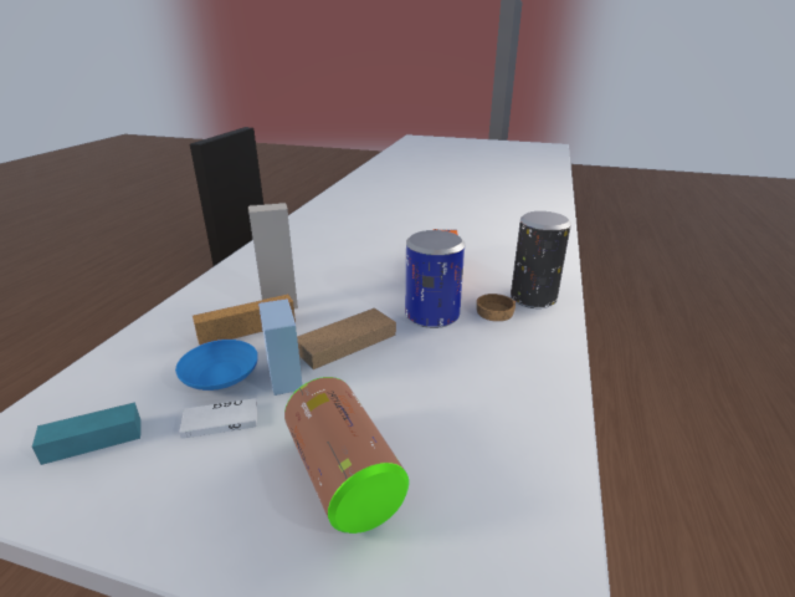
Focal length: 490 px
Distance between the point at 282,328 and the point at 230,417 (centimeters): 10 cm
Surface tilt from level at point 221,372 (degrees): 0 deg
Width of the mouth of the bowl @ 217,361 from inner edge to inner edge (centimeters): 8 cm
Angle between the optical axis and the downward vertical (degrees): 61 deg
